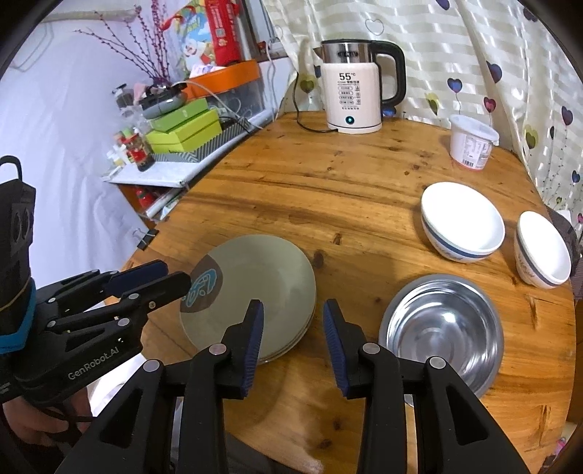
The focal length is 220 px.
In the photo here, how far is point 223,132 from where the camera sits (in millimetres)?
560

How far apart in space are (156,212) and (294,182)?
32.88 inches

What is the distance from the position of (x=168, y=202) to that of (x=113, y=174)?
31.8 centimetres

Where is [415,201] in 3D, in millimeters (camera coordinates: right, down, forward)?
(190, -71, 300)

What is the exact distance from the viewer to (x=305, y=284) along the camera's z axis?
0.216 m

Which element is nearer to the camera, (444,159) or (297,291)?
(297,291)

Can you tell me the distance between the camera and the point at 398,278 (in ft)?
0.759

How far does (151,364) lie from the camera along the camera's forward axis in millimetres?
63

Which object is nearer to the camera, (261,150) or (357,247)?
(357,247)

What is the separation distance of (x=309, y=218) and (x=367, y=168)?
0.157 m

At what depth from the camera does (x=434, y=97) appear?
440mm

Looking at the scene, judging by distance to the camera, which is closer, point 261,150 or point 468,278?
point 468,278

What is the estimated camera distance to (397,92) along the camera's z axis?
400mm

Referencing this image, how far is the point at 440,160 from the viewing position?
1.188 feet

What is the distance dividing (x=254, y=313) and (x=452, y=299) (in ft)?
0.637

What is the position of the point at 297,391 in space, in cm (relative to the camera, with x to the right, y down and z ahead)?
(0.6, 13.4, 17.9)

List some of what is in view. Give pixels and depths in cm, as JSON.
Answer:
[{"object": "steel bowl", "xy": [443, 325], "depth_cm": 18.1}, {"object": "plates", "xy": [251, 292], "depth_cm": 23.7}]

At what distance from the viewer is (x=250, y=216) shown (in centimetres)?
34.3
